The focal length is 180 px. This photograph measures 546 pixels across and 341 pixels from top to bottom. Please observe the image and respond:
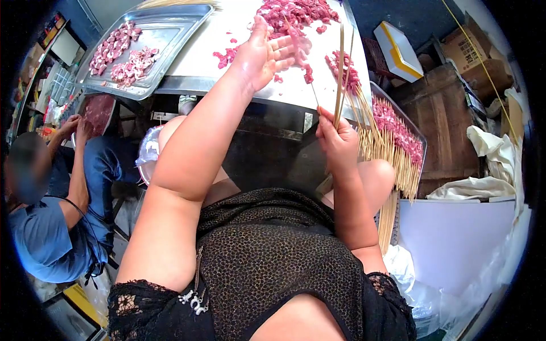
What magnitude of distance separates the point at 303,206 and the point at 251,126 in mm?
558

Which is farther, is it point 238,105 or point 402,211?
point 402,211

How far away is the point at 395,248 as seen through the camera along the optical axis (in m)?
0.638

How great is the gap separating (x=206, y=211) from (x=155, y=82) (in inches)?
11.29

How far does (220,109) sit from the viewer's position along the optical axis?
23.3 centimetres

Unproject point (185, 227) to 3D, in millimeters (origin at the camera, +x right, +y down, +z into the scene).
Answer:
(-113, 84, 204)

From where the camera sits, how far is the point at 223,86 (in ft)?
0.750

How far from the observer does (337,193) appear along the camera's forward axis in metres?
0.324

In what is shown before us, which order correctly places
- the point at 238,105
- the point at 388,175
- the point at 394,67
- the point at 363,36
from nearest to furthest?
the point at 238,105
the point at 388,175
the point at 394,67
the point at 363,36

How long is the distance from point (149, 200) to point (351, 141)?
1.085 ft

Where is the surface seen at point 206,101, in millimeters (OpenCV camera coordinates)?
(-93, -93, 230)

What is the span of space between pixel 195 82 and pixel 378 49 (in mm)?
1008

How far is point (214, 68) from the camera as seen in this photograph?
1.074 feet

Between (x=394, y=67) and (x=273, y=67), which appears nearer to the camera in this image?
(x=273, y=67)

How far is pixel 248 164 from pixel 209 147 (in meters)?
0.667

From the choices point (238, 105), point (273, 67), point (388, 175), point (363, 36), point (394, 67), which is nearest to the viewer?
point (238, 105)

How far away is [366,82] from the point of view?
15.33 inches

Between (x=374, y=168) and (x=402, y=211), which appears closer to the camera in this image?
(x=374, y=168)

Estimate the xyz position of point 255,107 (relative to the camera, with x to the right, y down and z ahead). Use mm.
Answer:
(-79, -298, 868)

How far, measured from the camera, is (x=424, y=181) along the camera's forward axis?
68.0 cm

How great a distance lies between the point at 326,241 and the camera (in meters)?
0.245

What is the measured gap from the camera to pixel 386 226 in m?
0.649

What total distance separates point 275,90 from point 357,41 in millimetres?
365
